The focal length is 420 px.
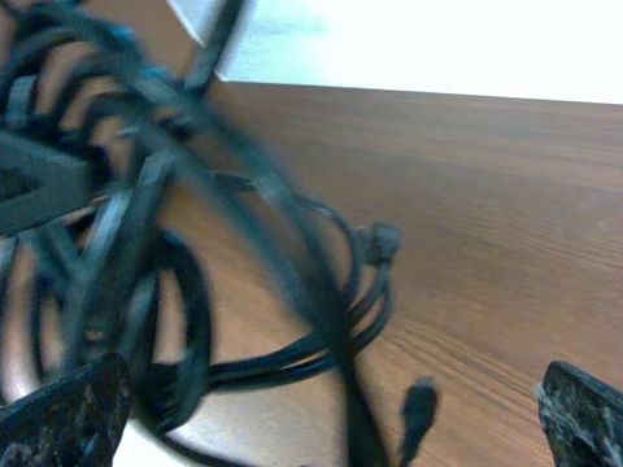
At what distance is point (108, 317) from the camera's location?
0.445ft

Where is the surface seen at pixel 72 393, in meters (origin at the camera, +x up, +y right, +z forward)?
(-0.029, -0.043, 0.078)

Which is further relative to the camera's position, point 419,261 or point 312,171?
point 312,171

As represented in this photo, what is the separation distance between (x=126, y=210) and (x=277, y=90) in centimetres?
87.9

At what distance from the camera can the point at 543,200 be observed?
18.96 inches

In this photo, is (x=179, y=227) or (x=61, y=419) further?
(x=179, y=227)

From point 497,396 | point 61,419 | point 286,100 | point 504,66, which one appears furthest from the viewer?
point 286,100

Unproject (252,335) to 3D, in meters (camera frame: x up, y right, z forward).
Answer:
(-0.131, -0.075, 0.551)

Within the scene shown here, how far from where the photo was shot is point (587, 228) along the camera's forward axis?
1.431 ft

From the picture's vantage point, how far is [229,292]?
0.617 meters

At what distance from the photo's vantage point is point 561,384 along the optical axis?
0.278 feet

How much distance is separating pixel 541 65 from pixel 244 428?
0.590 meters

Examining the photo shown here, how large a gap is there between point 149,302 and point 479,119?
591 millimetres

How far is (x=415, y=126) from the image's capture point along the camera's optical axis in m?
0.664

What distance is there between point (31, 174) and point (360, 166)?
561 mm

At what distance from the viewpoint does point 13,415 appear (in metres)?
0.069

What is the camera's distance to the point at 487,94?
63.4cm
